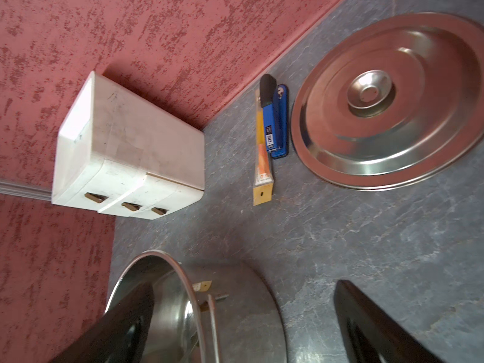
1. Before grasping, in my camera's picture, do I need to go up or down to point straight at the round steel lid at (400, 100)?
up
2. Say whether the arm needs to shift left or right to align with the round steel lid at (400, 100).
right
3. How far does the arm still need to advance before the fingertips are even with the round steel lid at (400, 100)? Give it in centimeters.
23
